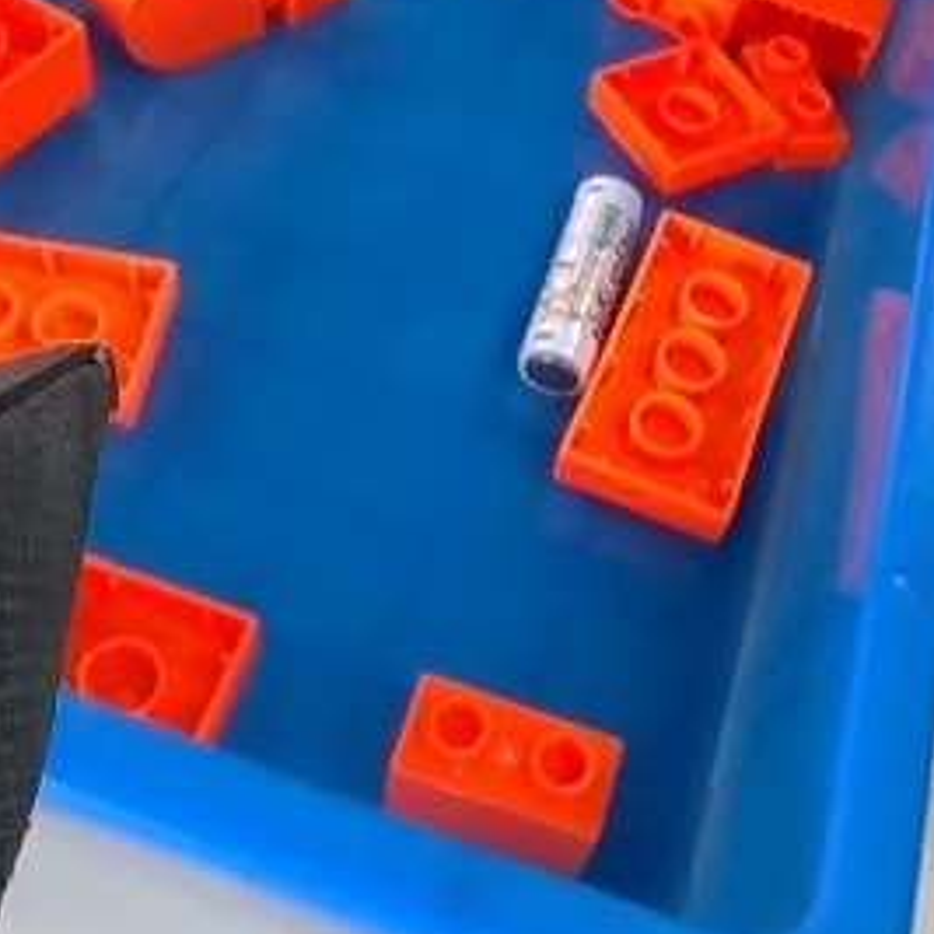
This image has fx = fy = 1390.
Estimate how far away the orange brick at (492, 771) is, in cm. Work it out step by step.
True span ≈ 2.9 cm
Edges: (401, 740), (606, 811)
Apparent span = √((606 - 401)² + (811 - 740)²) = 217 px
Distance = focal length · true span / apparent span = 1390 · 2.9 / 217 = 18.6 cm
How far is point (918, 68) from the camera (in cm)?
25.1
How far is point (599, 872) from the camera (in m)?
0.19
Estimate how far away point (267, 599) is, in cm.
21.3
